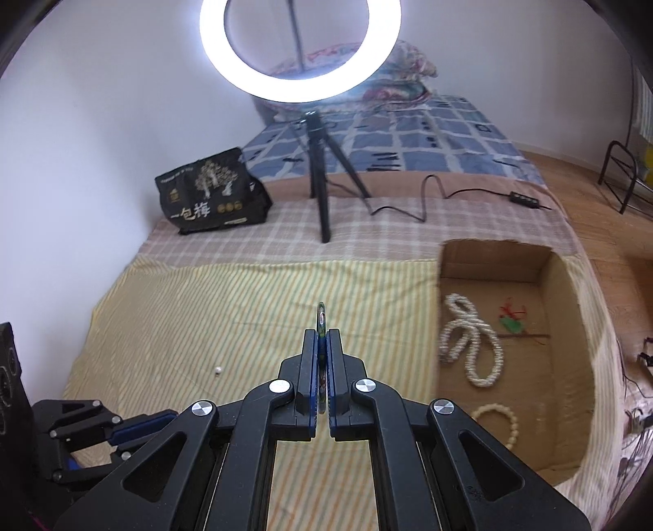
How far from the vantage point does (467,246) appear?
0.832 ft

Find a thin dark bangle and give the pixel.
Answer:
[321,317]

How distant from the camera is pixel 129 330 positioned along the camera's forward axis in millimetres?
353

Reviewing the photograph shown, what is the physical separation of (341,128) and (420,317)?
0.75m

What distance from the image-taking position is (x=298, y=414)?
7.0 centimetres

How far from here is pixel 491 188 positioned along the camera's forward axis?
15.83 inches

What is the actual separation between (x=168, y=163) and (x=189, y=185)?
27.3 cm

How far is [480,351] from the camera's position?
223 mm

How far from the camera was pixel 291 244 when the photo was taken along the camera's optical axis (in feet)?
1.33

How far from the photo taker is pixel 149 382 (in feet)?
0.93

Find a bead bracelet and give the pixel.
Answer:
[498, 421]

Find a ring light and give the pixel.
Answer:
(300, 49)

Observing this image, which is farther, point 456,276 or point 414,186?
point 414,186

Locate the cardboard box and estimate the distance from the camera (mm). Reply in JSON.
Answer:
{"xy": [490, 266], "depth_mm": 259}

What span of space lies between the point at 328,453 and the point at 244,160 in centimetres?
43.9

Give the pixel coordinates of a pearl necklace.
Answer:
(474, 349)

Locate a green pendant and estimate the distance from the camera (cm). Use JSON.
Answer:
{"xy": [512, 325], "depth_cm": 22.2}

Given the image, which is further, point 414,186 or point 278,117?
point 278,117

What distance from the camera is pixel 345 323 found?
29.3 cm

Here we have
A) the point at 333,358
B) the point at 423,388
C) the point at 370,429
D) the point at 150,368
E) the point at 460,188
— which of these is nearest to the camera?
the point at 370,429

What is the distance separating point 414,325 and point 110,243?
2.126ft

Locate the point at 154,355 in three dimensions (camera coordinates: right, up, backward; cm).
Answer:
(-26.0, -13.0, -31.2)

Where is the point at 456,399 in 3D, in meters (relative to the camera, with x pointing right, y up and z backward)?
(0.135, -0.127, -0.201)
